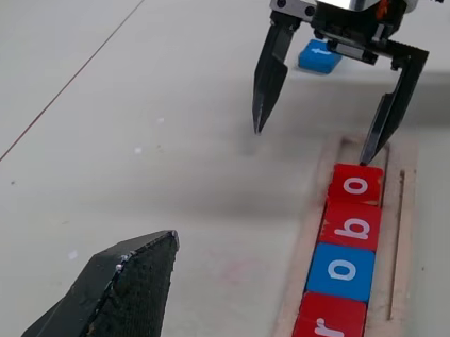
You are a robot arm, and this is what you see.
### Does the red block at (329,326) lie within pixel columns width / 2 to width?
yes

### A puck slides from the blue block at (340,271) horizontally toward the left border of the image. Will it go over the image's central vertical line?
yes

### Which is nearer to bumping into the top border of the picture: the blue block at (340,271) or the red block at (329,326)?
the blue block

